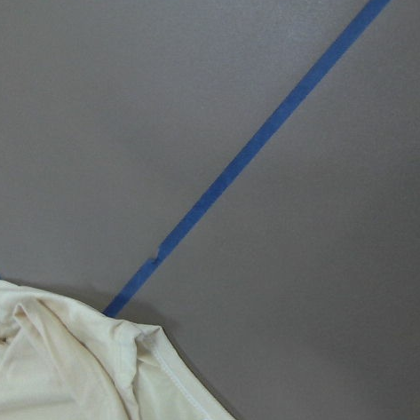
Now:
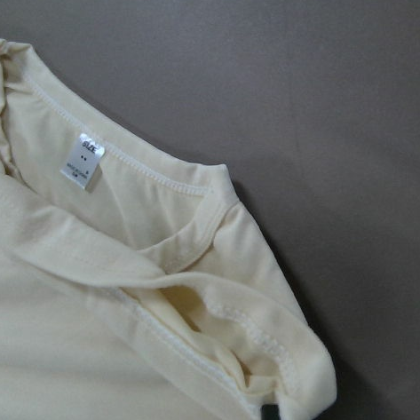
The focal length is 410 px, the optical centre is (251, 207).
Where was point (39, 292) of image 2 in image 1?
out of view
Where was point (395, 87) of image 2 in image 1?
out of view
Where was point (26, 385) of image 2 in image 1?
out of view
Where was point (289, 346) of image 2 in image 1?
out of view
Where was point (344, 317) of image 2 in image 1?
out of view
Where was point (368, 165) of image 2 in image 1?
out of view
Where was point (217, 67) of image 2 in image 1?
out of view
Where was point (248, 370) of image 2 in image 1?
out of view
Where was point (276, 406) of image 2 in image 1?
out of view
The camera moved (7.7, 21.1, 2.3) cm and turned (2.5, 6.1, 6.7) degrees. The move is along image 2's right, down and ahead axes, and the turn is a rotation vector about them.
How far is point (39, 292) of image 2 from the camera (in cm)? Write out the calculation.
In image 1: out of view, so can't triangulate
Depth by eye ≈ 23.5 cm
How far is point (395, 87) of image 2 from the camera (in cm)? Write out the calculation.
In image 1: out of view, so can't triangulate
Depth by eye ≈ 19.0 cm
